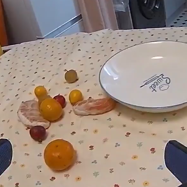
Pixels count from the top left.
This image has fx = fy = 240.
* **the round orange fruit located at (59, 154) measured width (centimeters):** 4.4
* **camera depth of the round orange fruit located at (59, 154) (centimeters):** 30.0
